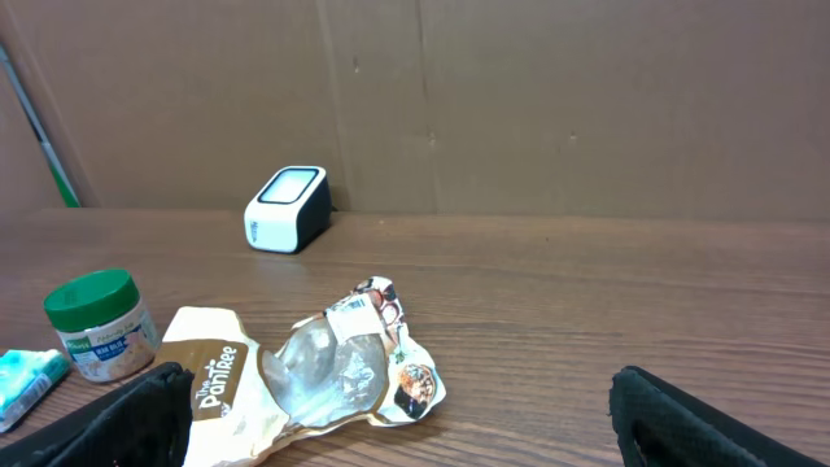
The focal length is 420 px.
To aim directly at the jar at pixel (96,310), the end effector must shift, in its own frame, down.
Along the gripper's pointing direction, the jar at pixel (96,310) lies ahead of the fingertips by 22 centimeters.
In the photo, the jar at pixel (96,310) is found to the left of the gripper.
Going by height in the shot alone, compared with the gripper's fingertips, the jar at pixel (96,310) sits higher.
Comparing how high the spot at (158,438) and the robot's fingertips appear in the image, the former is lower.
